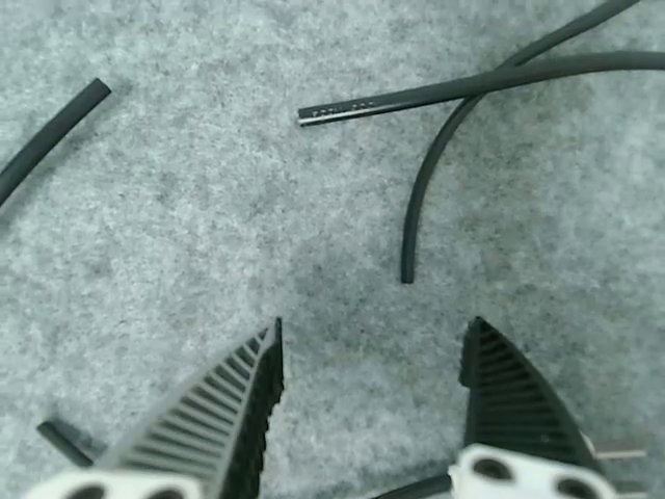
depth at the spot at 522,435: 8cm
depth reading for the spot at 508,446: 8cm
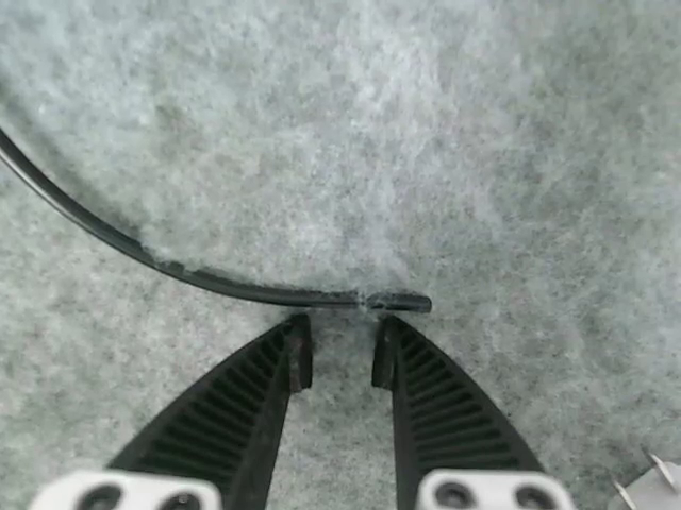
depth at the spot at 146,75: 11cm
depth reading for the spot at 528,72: 12cm
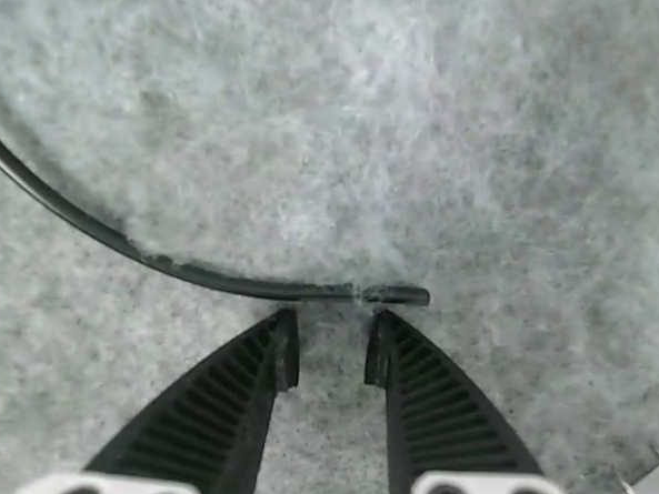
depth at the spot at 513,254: 13cm
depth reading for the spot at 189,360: 13cm
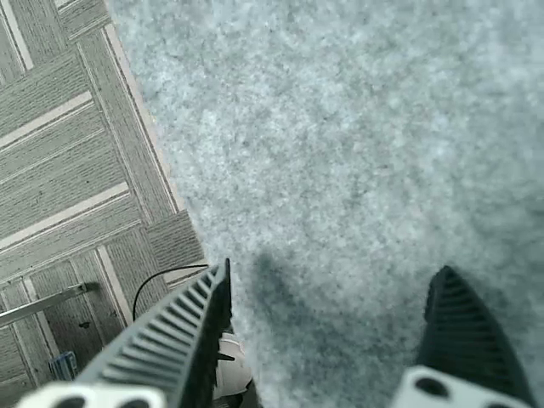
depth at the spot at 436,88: 13cm
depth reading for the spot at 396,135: 13cm
